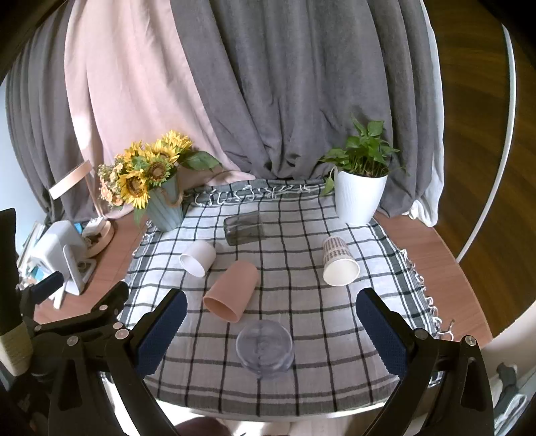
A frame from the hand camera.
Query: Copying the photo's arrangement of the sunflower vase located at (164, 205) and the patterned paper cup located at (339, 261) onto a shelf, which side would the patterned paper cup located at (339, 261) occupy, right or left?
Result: right
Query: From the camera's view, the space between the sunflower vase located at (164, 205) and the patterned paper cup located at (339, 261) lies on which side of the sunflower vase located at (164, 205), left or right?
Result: right
